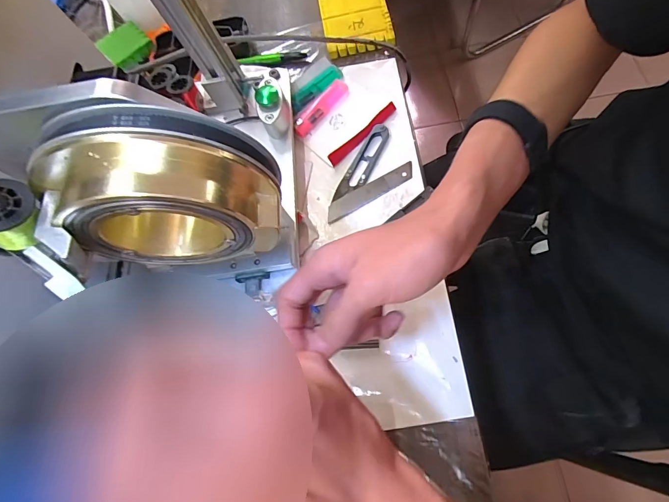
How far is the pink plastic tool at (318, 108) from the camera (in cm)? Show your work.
Edge pixels: (295, 131), (345, 83)
True span across the line of sight ≈ 7.7 cm
Span in the image = √((345 - 295)² + (131 - 83)²) = 69 px
Focal length ≈ 380 px
Depth = focal length × true span / span in the image = 380 × 7.7 / 69 = 42.4 cm
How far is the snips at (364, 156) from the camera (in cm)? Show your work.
Edge pixels: (380, 124), (335, 201)
True span across the line of sight ≈ 9.1 cm
Span in the image = √((380 - 335)² + (201 - 124)²) = 89 px
Depth = focal length × true span / span in the image = 380 × 9.1 / 89 = 38.9 cm
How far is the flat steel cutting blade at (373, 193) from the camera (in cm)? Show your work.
Edge pixels: (328, 212), (412, 168)
True span across the line of sight ≈ 9.5 cm
Span in the image = √((412 - 328)² + (212 - 168)²) = 95 px
Depth = focal length × true span / span in the image = 380 × 9.5 / 95 = 38.0 cm
